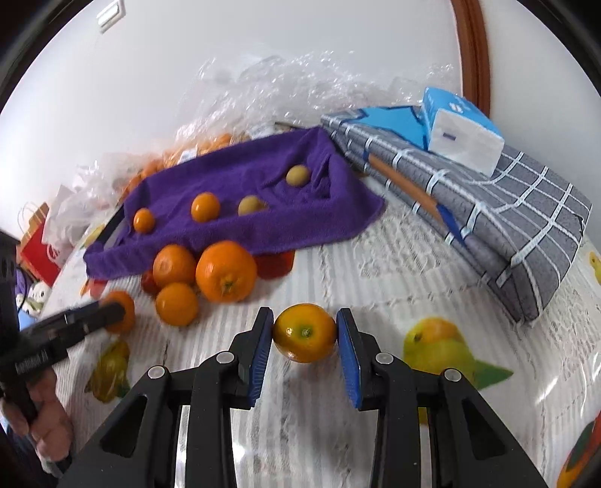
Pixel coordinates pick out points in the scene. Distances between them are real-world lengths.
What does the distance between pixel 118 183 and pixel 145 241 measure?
31.5 centimetres

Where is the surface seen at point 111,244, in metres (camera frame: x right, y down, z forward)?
(-0.283, -0.017, 0.250)

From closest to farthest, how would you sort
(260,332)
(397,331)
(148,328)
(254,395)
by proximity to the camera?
(254,395), (260,332), (397,331), (148,328)

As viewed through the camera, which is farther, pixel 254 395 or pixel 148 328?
pixel 148 328

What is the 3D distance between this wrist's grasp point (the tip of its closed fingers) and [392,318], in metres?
0.052

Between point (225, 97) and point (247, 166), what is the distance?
22.6 cm

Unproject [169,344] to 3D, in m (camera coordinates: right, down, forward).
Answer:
(-0.103, 0.067, 0.145)

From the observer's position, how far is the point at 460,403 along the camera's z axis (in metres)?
0.049

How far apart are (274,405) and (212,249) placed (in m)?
0.105

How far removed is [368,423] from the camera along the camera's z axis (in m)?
0.090

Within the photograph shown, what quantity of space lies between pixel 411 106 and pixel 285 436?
17.69 inches

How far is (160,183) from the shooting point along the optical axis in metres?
0.332

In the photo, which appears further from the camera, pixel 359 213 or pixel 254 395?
pixel 359 213

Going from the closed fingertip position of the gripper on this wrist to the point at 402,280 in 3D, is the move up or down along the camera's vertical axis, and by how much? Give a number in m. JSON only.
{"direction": "up", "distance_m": 0.020}

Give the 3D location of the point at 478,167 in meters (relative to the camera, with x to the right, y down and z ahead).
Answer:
(0.197, -0.100, 0.193)

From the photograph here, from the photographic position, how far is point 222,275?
138mm

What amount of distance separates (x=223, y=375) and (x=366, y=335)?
0.206 feet

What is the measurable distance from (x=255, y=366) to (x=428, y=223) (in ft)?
0.547

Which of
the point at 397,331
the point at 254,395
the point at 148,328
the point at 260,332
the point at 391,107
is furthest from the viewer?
the point at 391,107

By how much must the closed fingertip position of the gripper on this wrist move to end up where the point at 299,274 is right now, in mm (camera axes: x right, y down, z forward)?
(-5, -23, 39)

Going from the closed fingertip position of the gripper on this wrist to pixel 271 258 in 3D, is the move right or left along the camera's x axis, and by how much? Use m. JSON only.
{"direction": "left", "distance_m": 0.028}

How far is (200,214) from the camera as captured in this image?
214 millimetres

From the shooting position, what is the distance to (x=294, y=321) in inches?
4.28

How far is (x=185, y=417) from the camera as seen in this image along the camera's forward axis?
0.104 meters

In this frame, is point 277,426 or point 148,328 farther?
point 148,328

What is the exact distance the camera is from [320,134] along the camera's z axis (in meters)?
0.278

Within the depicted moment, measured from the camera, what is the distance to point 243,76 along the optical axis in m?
0.358
